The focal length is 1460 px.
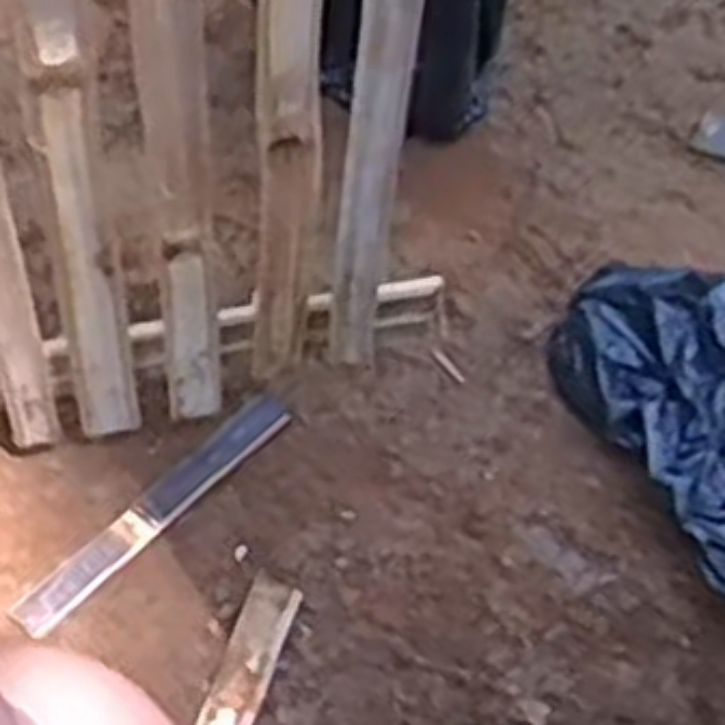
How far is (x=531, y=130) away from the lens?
104.3cm

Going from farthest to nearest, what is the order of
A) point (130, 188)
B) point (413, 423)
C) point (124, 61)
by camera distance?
point (413, 423) → point (130, 188) → point (124, 61)

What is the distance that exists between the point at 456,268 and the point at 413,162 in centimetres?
8.1

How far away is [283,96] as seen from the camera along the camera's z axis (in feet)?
2.150

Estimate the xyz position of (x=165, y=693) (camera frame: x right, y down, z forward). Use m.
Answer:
(-0.112, 0.188, 0.816)

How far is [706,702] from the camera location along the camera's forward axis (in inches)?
33.38

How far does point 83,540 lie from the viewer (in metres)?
0.863

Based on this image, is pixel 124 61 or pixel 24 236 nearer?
pixel 124 61

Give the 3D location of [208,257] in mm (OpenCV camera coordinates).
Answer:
(-78, -53, 742)

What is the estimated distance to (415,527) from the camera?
88.6 cm

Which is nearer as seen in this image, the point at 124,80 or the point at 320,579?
the point at 124,80

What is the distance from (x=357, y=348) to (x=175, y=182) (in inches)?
7.47

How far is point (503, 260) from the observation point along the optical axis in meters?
0.997

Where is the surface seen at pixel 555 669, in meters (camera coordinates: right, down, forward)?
(0.111, 0.178, 0.850)

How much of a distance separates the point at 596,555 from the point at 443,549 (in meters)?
0.091

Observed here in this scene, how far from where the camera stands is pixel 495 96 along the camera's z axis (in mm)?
1050

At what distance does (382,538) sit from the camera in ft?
2.893

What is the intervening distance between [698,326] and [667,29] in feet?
0.961

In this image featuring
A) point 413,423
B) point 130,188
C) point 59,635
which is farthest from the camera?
point 413,423

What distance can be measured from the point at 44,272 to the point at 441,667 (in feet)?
1.061

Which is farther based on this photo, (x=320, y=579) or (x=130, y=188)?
(x=320, y=579)

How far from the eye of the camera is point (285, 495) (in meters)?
0.887

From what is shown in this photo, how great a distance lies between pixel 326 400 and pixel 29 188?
298 millimetres
